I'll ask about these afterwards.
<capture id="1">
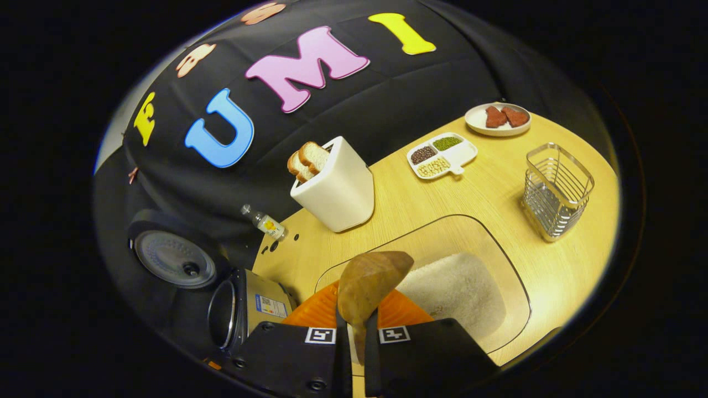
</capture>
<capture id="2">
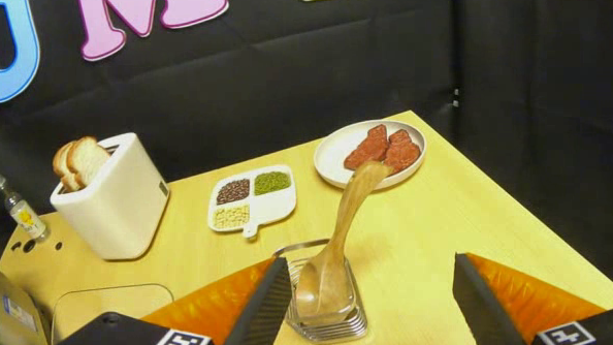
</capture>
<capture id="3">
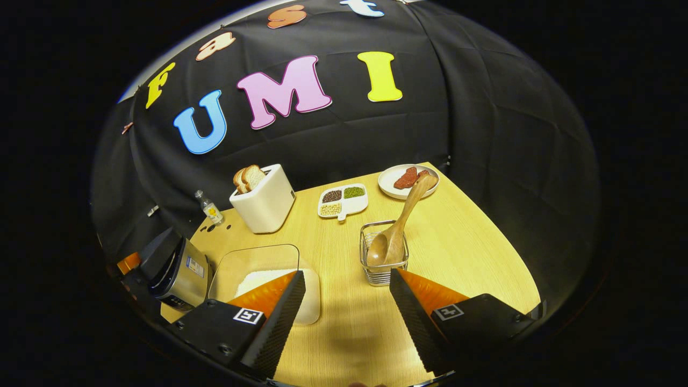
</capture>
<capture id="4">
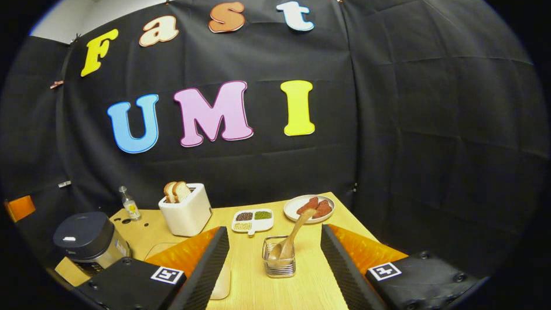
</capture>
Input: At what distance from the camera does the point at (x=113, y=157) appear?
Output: 73.0 cm
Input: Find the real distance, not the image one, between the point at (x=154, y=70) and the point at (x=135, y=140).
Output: 40.6 cm
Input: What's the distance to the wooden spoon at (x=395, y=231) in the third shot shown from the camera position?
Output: 25.9 cm
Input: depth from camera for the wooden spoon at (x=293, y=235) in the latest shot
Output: 40.9 cm
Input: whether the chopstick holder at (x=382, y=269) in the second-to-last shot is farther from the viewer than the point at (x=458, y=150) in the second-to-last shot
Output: no
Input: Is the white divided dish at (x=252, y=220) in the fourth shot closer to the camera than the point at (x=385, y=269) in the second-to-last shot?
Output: no
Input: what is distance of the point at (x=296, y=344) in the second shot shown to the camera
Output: 32.6 cm
